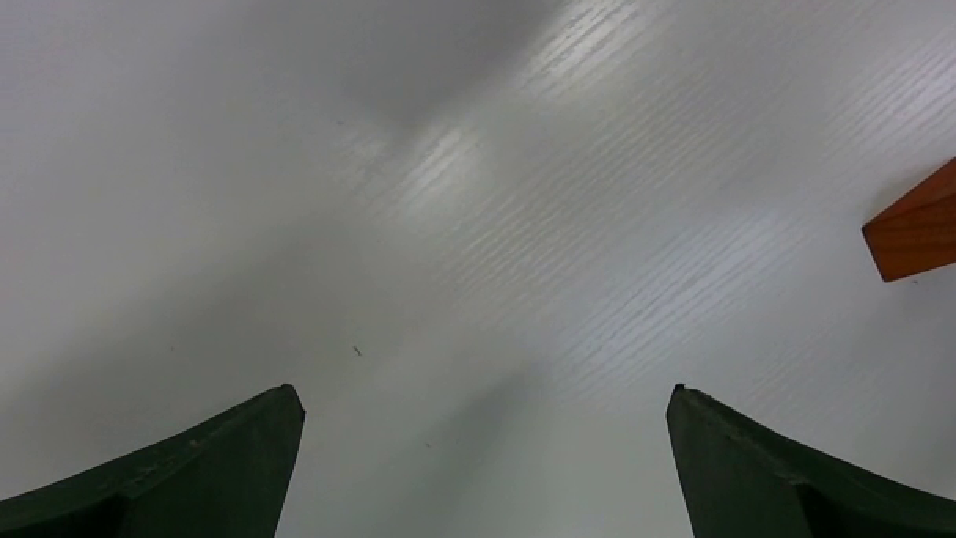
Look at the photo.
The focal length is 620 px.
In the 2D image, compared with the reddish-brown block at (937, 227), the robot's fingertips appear lower.
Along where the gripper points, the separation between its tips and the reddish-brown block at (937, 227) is 4.2 inches.
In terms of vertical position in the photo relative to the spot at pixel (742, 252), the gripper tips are further down.
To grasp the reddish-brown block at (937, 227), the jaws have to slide right.
